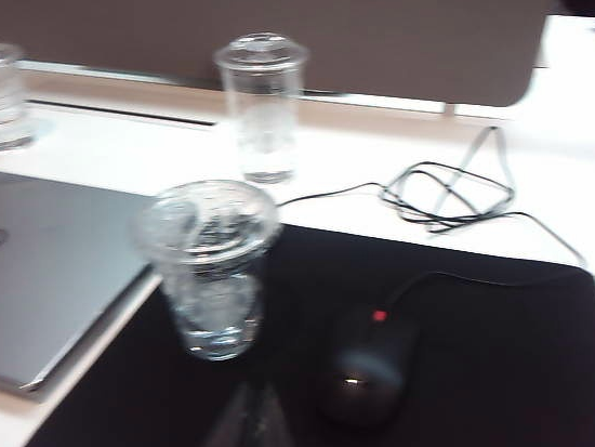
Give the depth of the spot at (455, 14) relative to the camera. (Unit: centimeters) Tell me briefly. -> About 63.0 centimetres from the camera.
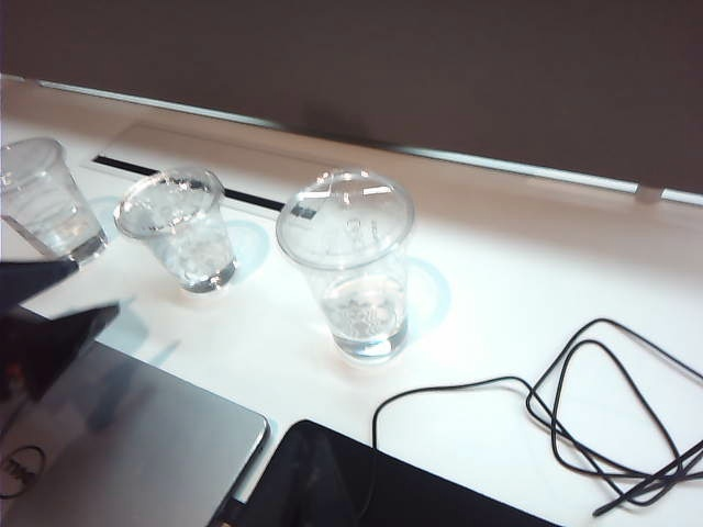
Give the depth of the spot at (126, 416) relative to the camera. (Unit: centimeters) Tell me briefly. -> About 40.4 centimetres from the camera.
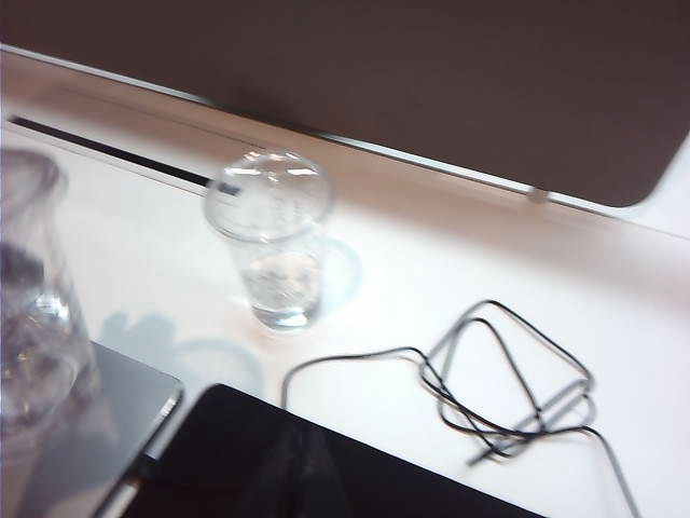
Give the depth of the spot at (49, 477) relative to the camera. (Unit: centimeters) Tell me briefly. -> About 35.0 centimetres from the camera.
